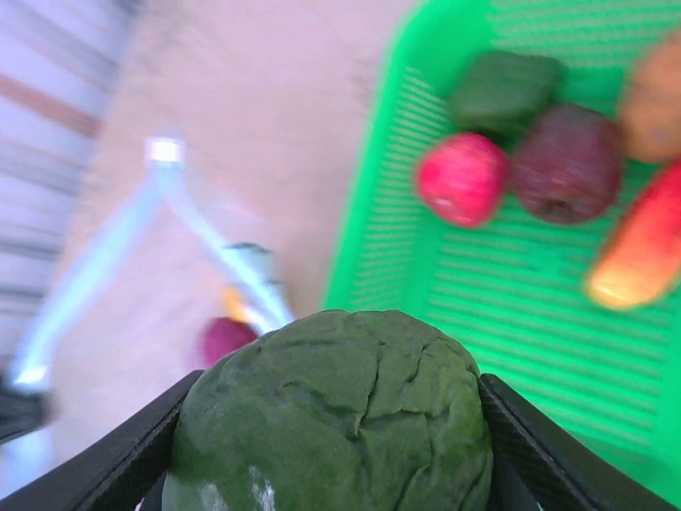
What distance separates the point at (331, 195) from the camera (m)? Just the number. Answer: 0.442
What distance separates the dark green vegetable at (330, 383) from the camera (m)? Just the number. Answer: 0.079
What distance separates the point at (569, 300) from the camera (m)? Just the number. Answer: 0.318
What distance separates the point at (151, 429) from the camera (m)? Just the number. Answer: 0.070
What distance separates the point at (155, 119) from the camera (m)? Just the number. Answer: 0.612
